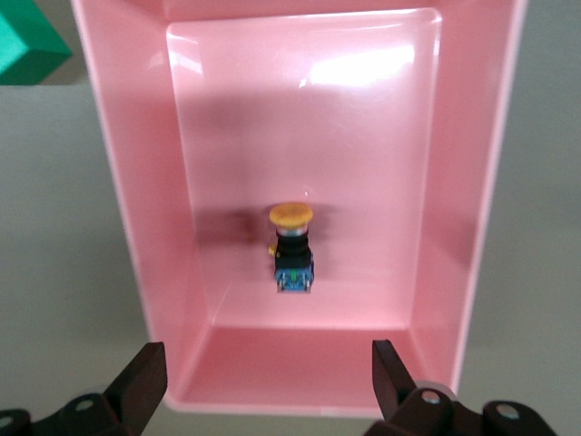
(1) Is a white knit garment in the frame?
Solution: No
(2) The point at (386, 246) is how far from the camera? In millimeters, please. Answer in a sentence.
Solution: The distance between the lens and the point at (386, 246) is 337 millimetres.
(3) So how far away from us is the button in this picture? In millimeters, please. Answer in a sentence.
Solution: The camera's distance to the button comes out to 313 millimetres.
